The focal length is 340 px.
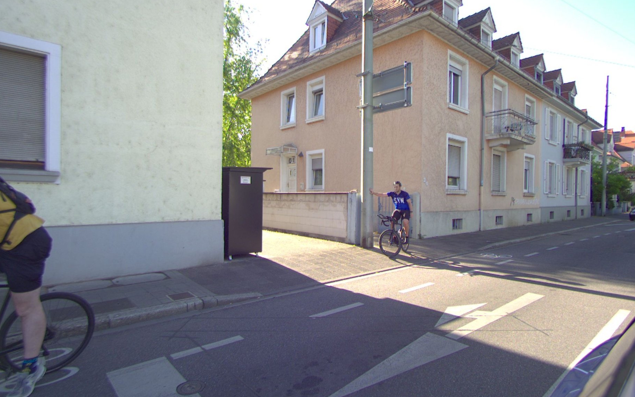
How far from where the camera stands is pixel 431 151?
1256 cm

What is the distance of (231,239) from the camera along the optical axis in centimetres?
738

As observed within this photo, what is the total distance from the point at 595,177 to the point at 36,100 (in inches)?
1441

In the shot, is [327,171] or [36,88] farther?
[327,171]

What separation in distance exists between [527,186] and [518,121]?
5.32 m

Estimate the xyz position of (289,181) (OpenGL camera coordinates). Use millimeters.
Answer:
(-1529, 904, -18587)

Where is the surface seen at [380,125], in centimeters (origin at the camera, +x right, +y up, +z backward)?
(246, 274, -1357)

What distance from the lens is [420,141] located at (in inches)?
483

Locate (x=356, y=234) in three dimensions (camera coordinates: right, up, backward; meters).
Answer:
(1.13, -0.99, -9.95)

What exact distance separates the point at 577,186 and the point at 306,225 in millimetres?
23995

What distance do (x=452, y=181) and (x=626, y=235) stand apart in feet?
25.6

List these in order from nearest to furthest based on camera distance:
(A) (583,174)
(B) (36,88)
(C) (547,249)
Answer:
(B) (36,88), (C) (547,249), (A) (583,174)

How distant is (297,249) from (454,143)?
28.6 ft

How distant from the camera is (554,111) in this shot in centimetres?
2258

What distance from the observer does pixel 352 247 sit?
9238 mm

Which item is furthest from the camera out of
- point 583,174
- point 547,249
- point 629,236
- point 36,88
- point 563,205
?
point 583,174

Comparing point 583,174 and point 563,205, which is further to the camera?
point 583,174

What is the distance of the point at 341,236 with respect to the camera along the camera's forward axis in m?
10.4

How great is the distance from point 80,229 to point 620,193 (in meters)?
48.7

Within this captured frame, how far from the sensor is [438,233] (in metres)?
12.9

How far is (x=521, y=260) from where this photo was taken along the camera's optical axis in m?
8.68

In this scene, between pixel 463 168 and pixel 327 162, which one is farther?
pixel 327 162

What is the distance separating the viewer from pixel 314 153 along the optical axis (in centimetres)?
1673
